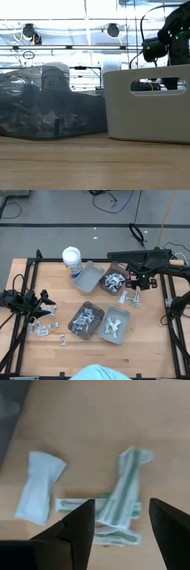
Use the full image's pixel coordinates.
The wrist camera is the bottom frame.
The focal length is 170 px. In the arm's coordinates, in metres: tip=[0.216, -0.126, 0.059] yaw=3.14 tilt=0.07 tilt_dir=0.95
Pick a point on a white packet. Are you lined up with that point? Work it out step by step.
White packet: pixel (39, 487)
Going straight down, the gripper lands at: (118, 468)
Gap right in the image: about -0.080 m
Gap up in the image: about -0.020 m
Image right, in the arm's axes = (cos(yaw), sin(yaw)) = (cos(3.14), sin(3.14)) = (-1.000, 0.002)
Image up, in the arm's axes = (-sin(yaw), cos(yaw)) = (-0.002, -1.000)
Move = gap right * image right + gap up * image up = -0.080 * (-1.000, 0.002) + (-0.020) * (-0.002, -1.000) = (0.080, 0.020) m
New position = tip + move = (0.216, -0.126) + (0.080, 0.020) = (0.296, -0.106) m
Length of the move = sqrt(0.080^2 + 0.020^2) = 0.082 m
Lined up (within 0.02 m)? 0.082 >= 0.02, so no
